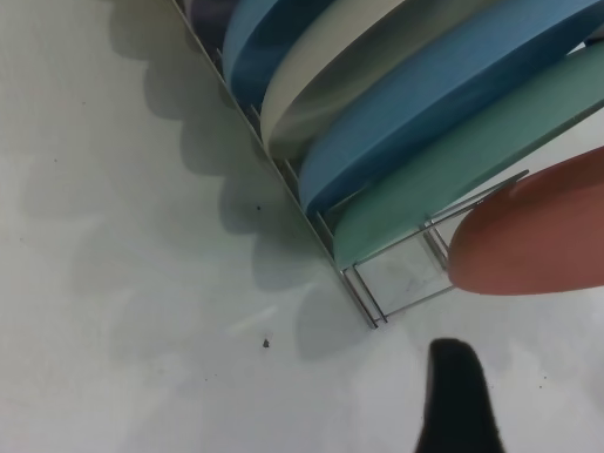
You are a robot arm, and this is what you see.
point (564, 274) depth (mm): 295
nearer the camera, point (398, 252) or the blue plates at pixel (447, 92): blue plates at pixel (447, 92)
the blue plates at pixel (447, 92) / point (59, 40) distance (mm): 212
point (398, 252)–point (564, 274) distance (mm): 175
